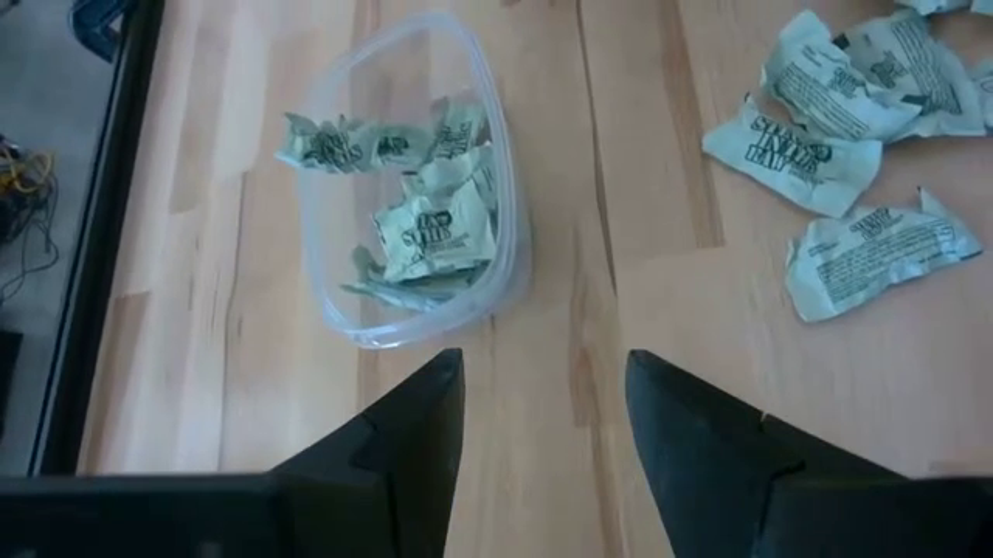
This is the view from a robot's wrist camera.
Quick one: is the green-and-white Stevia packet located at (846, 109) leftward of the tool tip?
No

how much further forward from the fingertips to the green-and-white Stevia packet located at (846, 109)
8.8 centimetres

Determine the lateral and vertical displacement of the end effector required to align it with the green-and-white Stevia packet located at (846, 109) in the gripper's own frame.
Right 11.0 centimetres and up 5.4 centimetres

